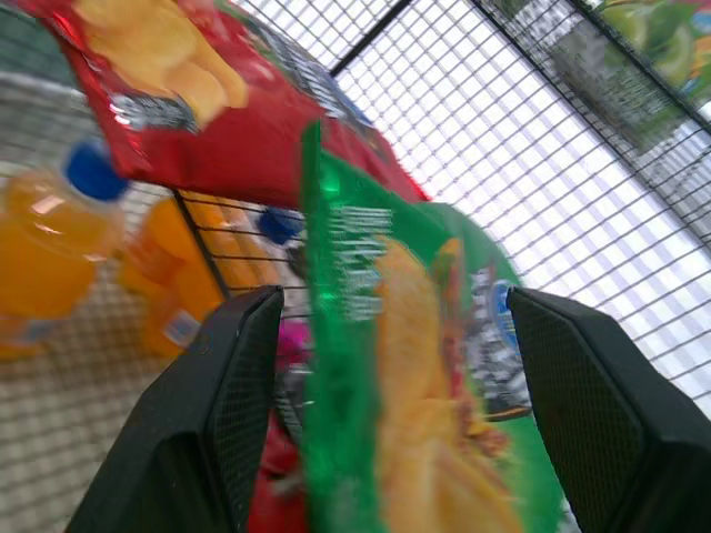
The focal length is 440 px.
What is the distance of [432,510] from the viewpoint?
0.104m

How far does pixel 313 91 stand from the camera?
0.701ft

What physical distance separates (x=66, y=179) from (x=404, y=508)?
203mm

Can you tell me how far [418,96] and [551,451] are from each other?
0.700 m

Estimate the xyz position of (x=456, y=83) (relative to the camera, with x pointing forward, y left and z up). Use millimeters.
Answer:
(674, -161, 280)

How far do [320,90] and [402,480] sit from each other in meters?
0.188

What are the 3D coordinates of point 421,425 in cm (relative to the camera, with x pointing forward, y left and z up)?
(11.4, -1.8, -4.2)

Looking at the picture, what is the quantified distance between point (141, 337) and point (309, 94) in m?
0.243

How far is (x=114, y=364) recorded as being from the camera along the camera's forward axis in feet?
1.033

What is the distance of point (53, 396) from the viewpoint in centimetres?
27.3

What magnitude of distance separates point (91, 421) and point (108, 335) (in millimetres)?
66

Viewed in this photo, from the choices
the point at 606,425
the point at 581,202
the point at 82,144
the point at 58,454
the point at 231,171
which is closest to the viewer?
the point at 606,425

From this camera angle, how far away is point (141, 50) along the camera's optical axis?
148 millimetres

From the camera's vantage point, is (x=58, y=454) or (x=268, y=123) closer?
(x=268, y=123)

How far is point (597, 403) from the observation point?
0.220 ft

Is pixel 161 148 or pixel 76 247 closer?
pixel 161 148

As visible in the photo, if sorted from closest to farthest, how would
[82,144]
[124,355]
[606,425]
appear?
[606,425] → [82,144] → [124,355]

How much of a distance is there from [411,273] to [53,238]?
181 millimetres

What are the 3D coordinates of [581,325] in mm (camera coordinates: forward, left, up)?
(76, -40, -11)

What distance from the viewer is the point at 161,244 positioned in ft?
1.074

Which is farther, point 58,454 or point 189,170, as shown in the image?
point 58,454

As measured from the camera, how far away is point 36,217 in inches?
8.14

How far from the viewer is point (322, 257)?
0.105 meters
